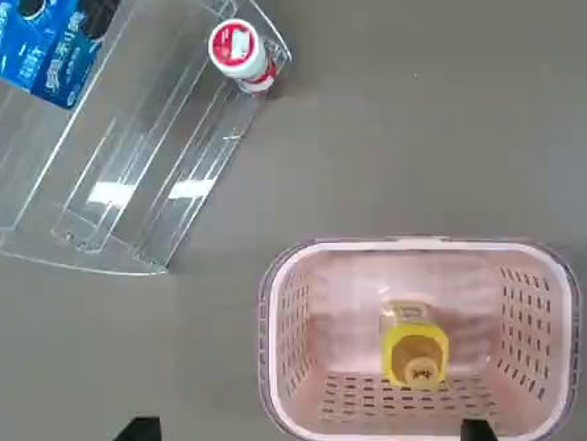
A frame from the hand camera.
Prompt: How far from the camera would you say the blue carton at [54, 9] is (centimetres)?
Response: Approximately 42.1 cm.

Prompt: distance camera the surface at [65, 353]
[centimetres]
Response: Approximately 69.6 cm.

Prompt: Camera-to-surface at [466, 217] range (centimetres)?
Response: Approximately 63.0 cm.

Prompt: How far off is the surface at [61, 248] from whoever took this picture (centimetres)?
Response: Approximately 58.9 cm.

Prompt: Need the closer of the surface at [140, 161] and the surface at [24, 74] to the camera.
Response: The surface at [24, 74].

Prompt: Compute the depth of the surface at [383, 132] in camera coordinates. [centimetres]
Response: Approximately 64.4 cm.

